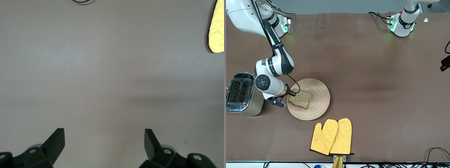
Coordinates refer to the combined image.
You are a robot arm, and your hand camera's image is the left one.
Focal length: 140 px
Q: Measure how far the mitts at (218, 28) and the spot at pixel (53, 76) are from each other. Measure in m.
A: Roughly 0.726 meters
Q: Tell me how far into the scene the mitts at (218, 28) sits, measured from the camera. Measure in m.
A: Roughly 0.557 meters
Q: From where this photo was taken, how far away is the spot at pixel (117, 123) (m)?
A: Roughly 0.627 meters
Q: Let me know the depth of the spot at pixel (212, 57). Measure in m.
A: Roughly 0.587 meters
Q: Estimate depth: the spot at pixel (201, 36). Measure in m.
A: Roughly 0.576 meters
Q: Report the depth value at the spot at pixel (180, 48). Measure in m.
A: Roughly 0.583 meters
